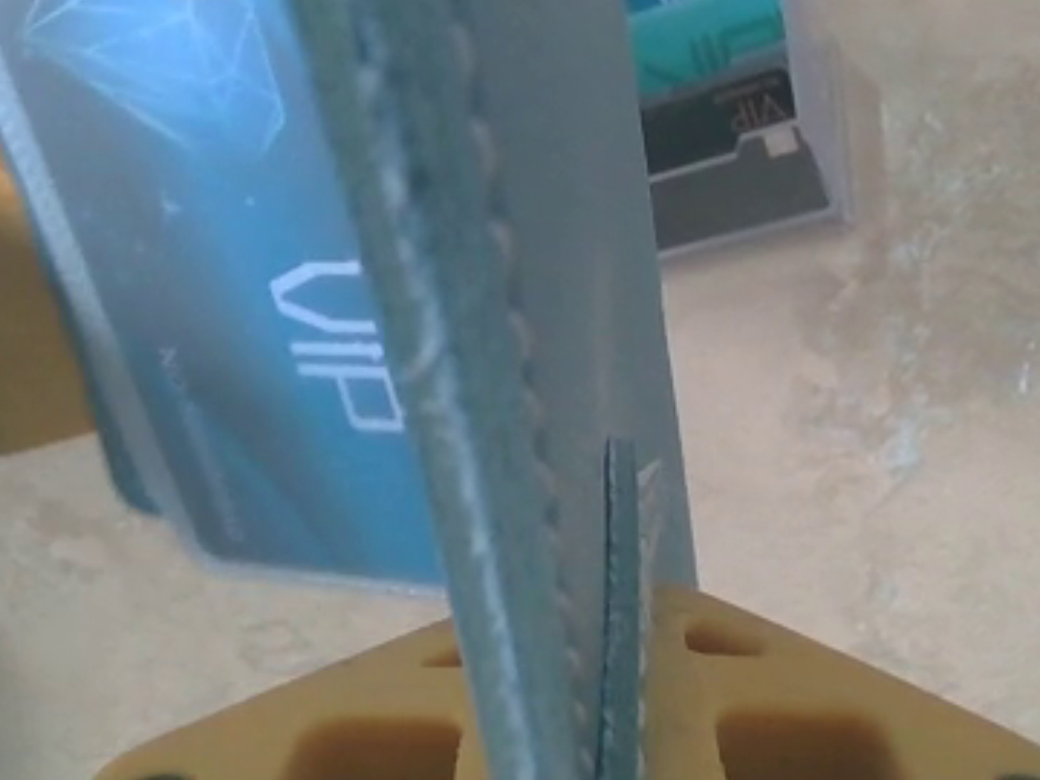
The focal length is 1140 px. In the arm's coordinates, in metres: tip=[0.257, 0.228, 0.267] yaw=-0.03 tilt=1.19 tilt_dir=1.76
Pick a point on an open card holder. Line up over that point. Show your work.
Open card holder: pixel (463, 70)
Where the gripper would land: below the picture
Gap right in the picture ~ 0.022 m
Gap up in the picture ~ 0.007 m
Picture right, in the arm's axes = (cos(yaw), sin(yaw)) = (cos(-0.03), sin(-0.03)) = (1.000, -0.030)
Picture up, in the arm's axes = (-sin(yaw), cos(yaw)) = (0.030, 1.000)
Move = gap right * picture right + gap up * picture up = 0.022 * (1.000, -0.030) + 0.007 * (0.030, 1.000) = (0.022, 0.006) m
New position = tip + move = (0.257, 0.228) + (0.022, 0.006) = (0.279, 0.234) m
Distance to move = sqrt(0.022**2 + 0.006**2) = 0.023 m
Already lined up (within 0.02 m)? 0.023 >= 0.02, so no
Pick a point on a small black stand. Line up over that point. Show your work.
Small black stand: pixel (752, 189)
Where the gripper would land: below the picture
Gap right in the picture ~ -0.058 m
Gap up in the picture ~ 0.239 m
Picture right, in the arm's axes = (cos(yaw), sin(yaw)) = (cos(-0.03), sin(-0.03)) = (1.000, -0.030)
Picture up, in the arm's axes = (-sin(yaw), cos(yaw)) = (0.030, 1.000)
Move = gap right * picture right + gap up * picture up = -0.058 * (1.000, -0.030) + 0.239 * (0.030, 1.000) = (-0.051, 0.241) m
New position = tip + move = (0.257, 0.228) + (-0.051, 0.241) = (0.206, 0.469) m
Distance to move = sqrt((-0.051)**2 + 0.241**2) = 0.246 m
Already lined up (within 0.02 m)? 0.246 >= 0.02, so no
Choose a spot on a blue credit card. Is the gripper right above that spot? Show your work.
Blue credit card: pixel (221, 247)
Where the gripper would land: below the picture
Gap right in the picture ~ -0.033 m
Gap up in the picture ~ 0.039 m
Picture right, in the arm's axes = (cos(yaw), sin(yaw)) = (cos(-0.03), sin(-0.03)) = (1.000, -0.030)
Picture up, in the arm's axes = (-sin(yaw), cos(yaw)) = (0.030, 1.000)
Move = gap right * picture right + gap up * picture up = -0.033 * (1.000, -0.030) + 0.039 * (0.030, 1.000) = (-0.032, 0.040) m
New position = tip + move = (0.257, 0.228) + (-0.032, 0.040) = (0.225, 0.268) m
Distance to move = sqrt((-0.032)**2 + 0.040**2) = 0.051 m
Lined up (within 0.02 m)? 0.051 >= 0.02, so no
